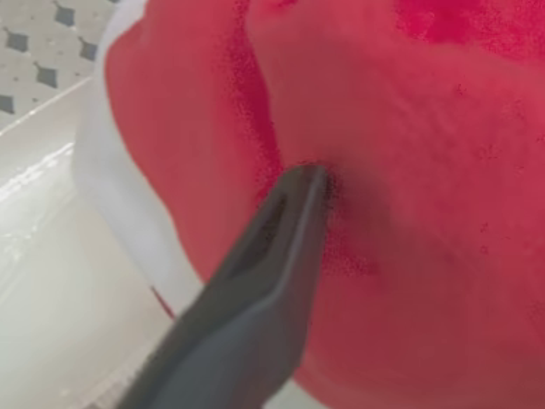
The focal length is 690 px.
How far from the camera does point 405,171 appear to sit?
96 millimetres

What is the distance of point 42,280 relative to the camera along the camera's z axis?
22.0 cm

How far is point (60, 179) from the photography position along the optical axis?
220 millimetres

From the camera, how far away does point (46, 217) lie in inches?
8.70

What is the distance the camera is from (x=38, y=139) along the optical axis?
0.713 ft

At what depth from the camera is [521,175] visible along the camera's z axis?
0.086 m

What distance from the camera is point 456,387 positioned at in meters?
0.108

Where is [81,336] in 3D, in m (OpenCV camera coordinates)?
(-0.050, 0.036, 0.217)

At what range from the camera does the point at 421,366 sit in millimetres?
111

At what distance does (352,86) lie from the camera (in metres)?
0.097
